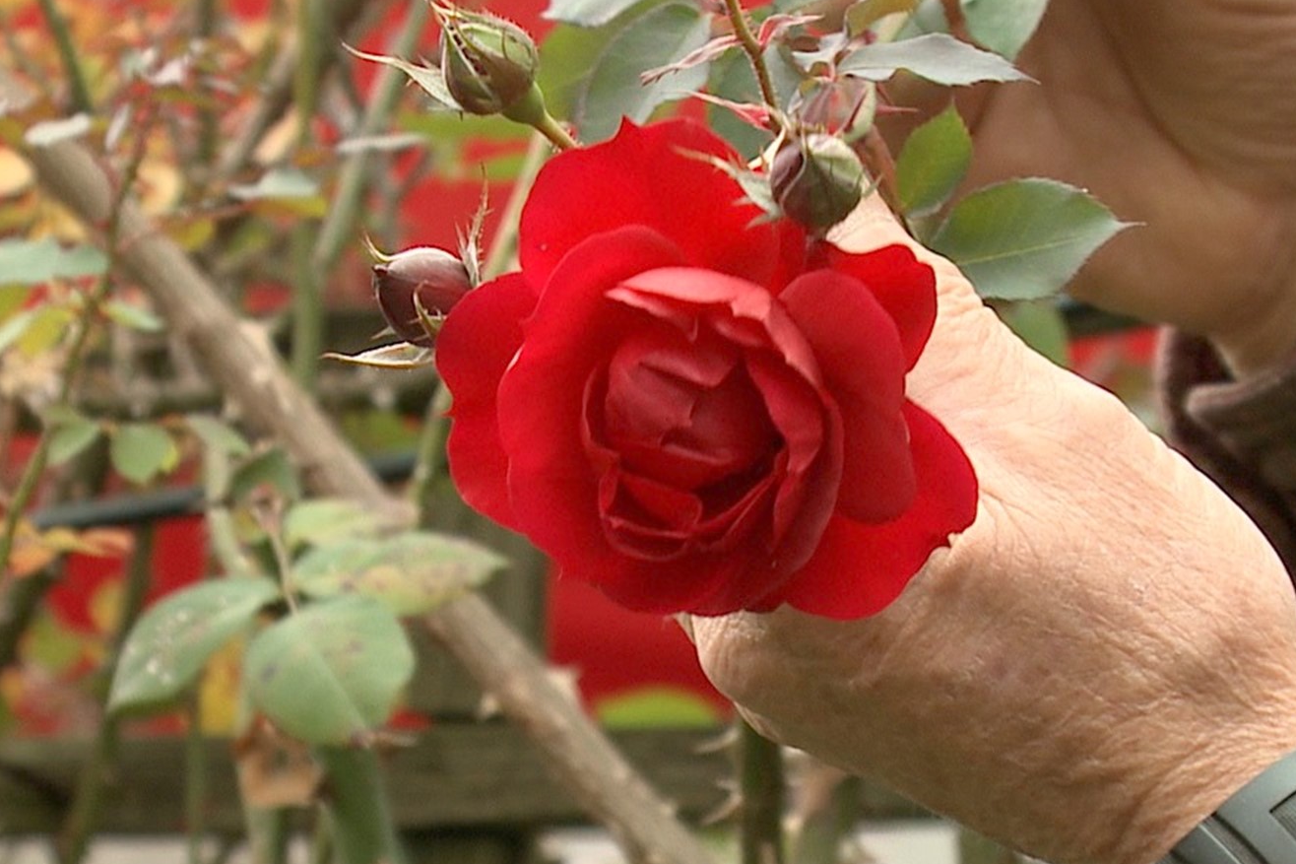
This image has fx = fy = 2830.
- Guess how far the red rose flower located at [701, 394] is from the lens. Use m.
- around 0.437 m
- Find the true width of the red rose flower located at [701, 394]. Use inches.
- around 3.1 in
